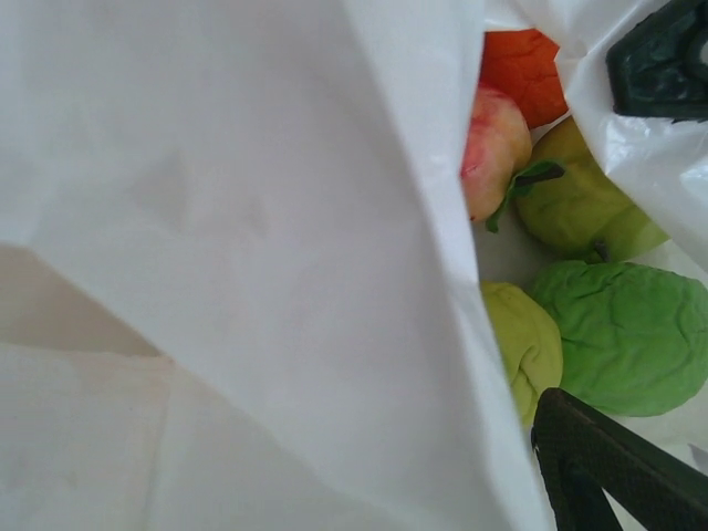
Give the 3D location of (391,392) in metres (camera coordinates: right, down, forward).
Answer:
(0.019, 0.058, 0.193)

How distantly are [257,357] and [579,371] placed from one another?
13.0cm

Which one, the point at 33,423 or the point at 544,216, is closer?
the point at 33,423

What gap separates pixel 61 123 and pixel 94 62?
2.8 centimetres

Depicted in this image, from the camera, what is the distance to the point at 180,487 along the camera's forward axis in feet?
0.495

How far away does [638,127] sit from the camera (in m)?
0.103

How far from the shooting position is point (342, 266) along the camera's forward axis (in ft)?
0.654

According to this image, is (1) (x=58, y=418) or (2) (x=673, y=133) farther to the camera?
(1) (x=58, y=418)

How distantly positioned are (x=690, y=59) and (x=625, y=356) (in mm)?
113

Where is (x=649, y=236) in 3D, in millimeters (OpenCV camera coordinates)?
(123, -11, 175)

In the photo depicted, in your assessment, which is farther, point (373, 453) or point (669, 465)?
point (373, 453)

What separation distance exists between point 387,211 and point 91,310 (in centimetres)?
12.7

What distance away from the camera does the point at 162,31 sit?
0.586 ft

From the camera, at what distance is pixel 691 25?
86 mm

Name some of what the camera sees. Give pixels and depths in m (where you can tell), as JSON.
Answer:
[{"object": "yellow-green pear", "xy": [581, 204], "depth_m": 0.179}, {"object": "bag wall", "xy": [245, 245]}]

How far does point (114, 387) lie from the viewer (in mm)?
150

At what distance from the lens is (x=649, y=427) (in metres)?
0.221

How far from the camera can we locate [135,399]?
151mm
